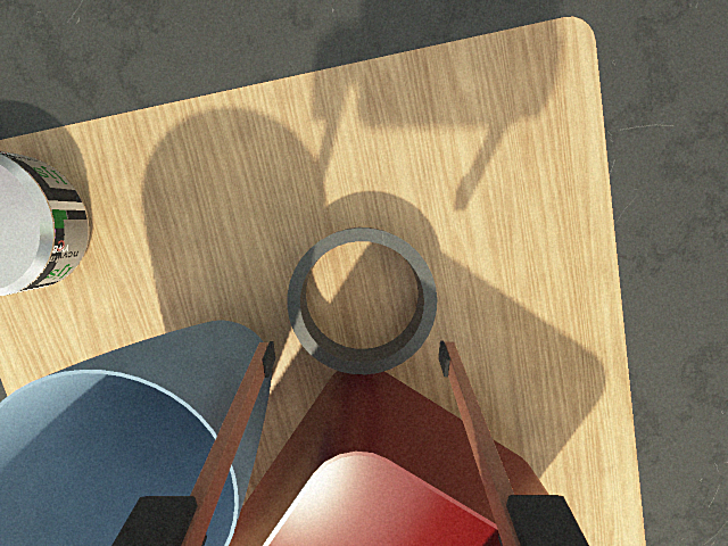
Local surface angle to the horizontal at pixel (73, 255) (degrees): 90 degrees
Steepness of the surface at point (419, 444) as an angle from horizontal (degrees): 90 degrees
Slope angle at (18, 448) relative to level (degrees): 85 degrees
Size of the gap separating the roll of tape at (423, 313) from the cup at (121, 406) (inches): 1.0 in
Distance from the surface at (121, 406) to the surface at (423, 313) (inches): 7.2 in
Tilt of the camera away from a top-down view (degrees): 9 degrees
